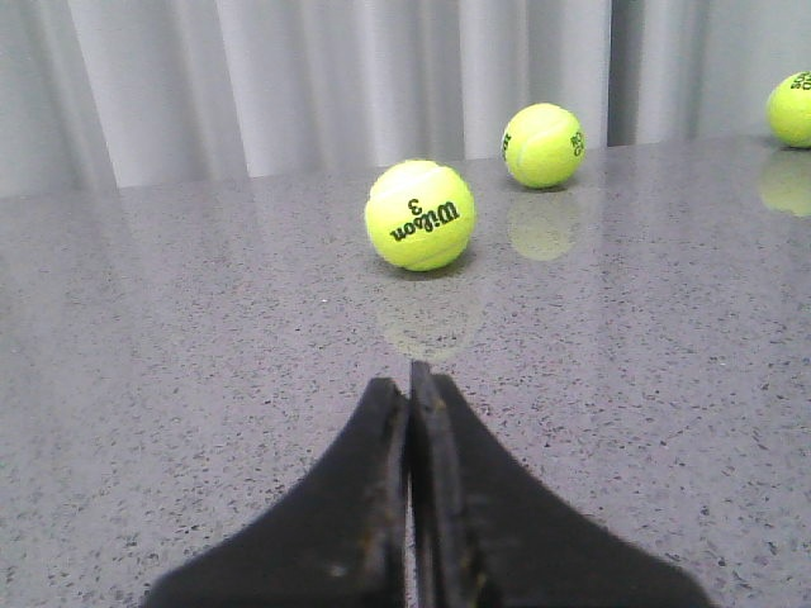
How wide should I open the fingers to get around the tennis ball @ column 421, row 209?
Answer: 6.4cm.
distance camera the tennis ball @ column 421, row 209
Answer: 36.0cm.
